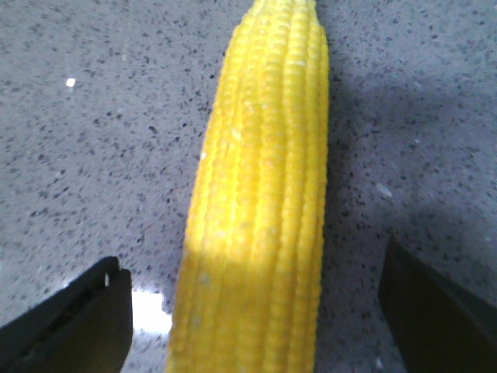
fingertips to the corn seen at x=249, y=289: 3 mm
